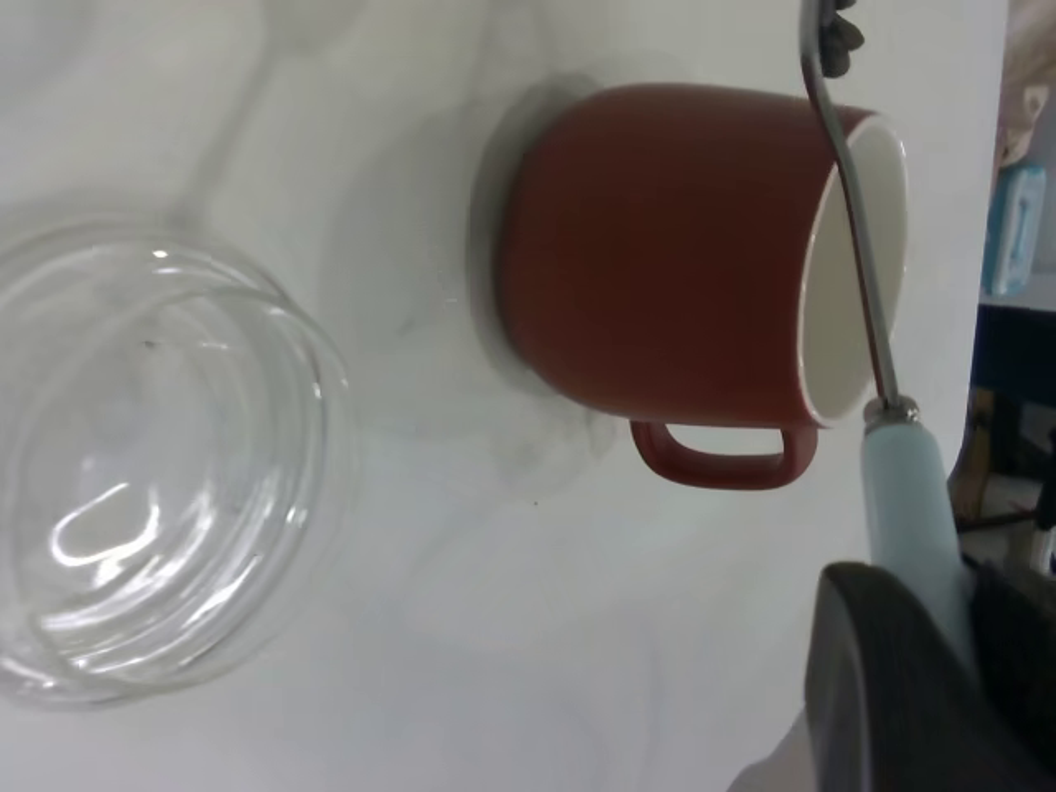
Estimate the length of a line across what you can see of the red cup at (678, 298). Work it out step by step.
Actual size ≈ 12.4 cm
Edge pixels: (648, 86), (705, 486)
Apparent size = sqrt((705 - 648)^2 + (486 - 86)^2) = 404 px
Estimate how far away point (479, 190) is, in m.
0.27
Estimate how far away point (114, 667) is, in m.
0.20
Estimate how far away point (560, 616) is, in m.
0.35
